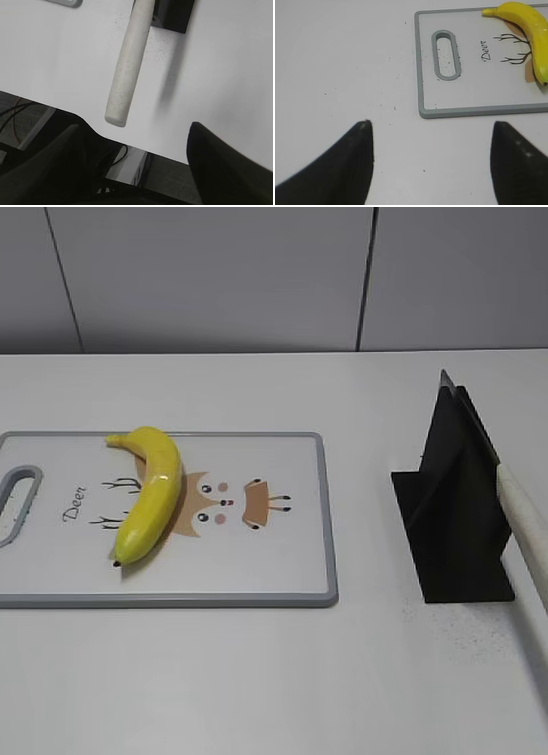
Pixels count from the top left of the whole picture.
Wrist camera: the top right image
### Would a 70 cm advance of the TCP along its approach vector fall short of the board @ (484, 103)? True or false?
False

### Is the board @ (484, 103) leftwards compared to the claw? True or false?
False

